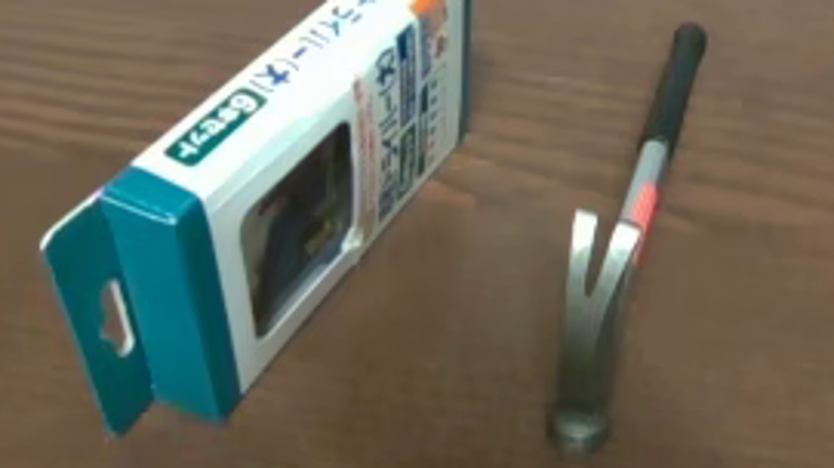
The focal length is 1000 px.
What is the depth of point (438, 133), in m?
0.327
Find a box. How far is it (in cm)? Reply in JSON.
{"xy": [198, 257], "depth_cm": 22.4}
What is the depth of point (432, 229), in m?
0.320
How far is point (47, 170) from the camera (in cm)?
32.9
